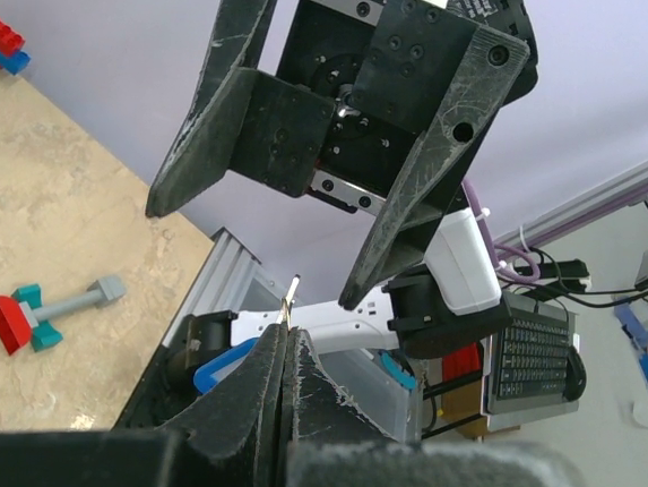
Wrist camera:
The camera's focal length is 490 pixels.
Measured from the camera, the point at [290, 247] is 887 mm away.
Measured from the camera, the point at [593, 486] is 2241 mm away.
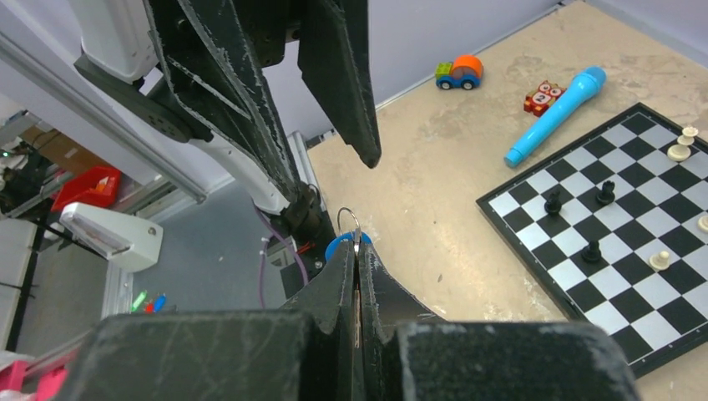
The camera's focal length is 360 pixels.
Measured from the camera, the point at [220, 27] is 125 mm away.
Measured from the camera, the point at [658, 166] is 534 mm away.
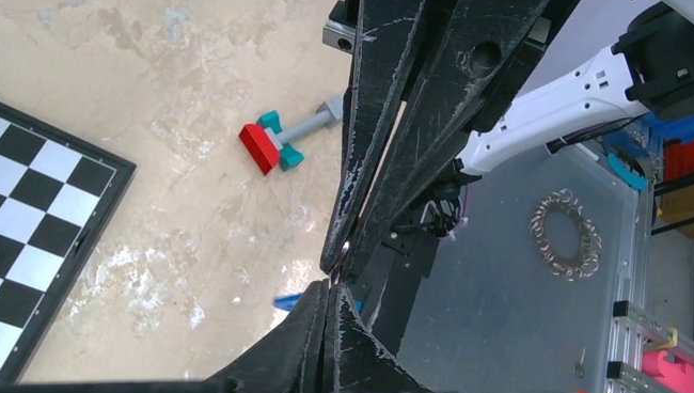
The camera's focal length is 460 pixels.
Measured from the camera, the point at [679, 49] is 383 mm away.
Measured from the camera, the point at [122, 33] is 575 mm away.
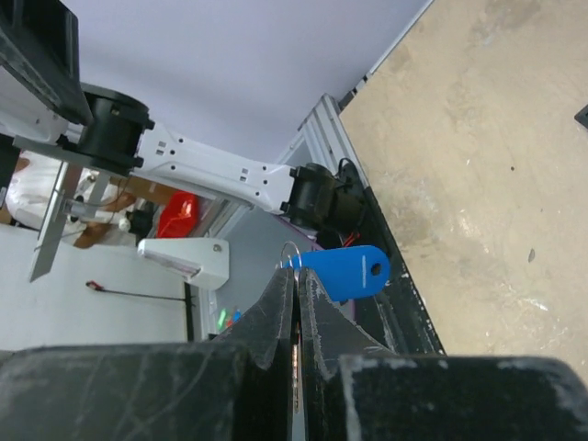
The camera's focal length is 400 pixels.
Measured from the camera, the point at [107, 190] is 1279 mm away.
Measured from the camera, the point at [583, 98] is 408 mm away.
